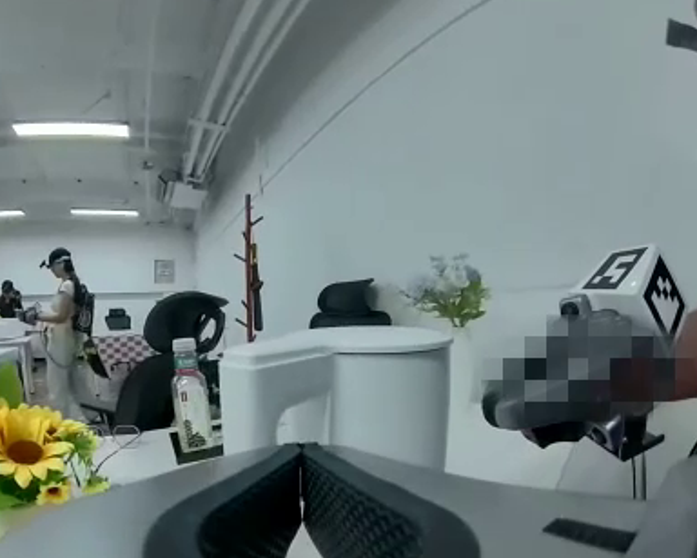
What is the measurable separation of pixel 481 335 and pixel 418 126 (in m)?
0.876

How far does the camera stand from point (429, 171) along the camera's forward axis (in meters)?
1.097

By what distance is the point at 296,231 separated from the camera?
195.3 cm

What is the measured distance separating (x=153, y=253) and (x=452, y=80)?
17.932ft

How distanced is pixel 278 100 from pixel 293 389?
8.712 feet

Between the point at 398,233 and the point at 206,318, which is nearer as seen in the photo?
the point at 206,318

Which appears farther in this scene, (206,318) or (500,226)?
(500,226)

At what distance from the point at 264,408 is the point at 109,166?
514.5 centimetres

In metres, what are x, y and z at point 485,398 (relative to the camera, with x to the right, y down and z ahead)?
(0.102, 0.084, 0.183)

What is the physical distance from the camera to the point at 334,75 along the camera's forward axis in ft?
5.108

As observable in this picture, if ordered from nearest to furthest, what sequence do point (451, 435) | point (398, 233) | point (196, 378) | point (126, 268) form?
point (196, 378) < point (451, 435) < point (398, 233) < point (126, 268)

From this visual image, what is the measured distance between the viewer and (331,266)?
1625mm

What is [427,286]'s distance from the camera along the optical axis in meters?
0.603

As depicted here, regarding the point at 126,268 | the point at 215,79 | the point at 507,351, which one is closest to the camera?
the point at 507,351

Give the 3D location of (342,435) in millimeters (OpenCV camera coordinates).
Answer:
(-2, 95, 152)

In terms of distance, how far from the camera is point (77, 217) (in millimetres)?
3728

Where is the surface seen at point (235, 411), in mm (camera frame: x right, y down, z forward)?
(-54, 64, 116)

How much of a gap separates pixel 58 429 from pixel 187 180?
13.632 ft

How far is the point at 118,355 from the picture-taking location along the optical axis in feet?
8.385

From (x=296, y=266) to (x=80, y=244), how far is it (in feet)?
16.478

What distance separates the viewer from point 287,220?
81.28 inches

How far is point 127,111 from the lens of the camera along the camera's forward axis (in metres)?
2.457

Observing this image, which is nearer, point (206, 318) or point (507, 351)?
point (206, 318)
